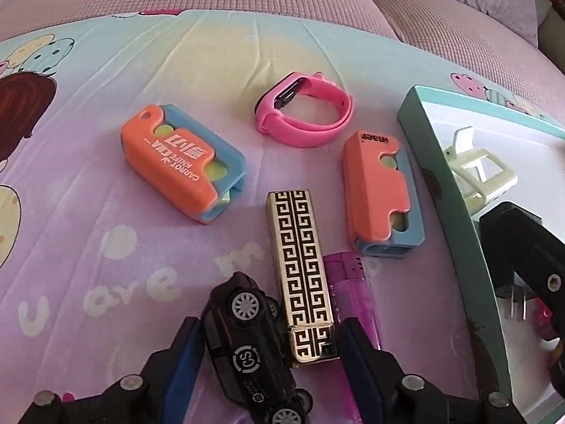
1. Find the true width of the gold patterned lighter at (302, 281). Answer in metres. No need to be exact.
0.02 m.
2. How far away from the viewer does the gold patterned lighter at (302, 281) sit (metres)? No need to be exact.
0.13 m.
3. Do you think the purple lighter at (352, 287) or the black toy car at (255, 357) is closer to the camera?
The black toy car.
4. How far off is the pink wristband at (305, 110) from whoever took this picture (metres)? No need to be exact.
0.19 m.
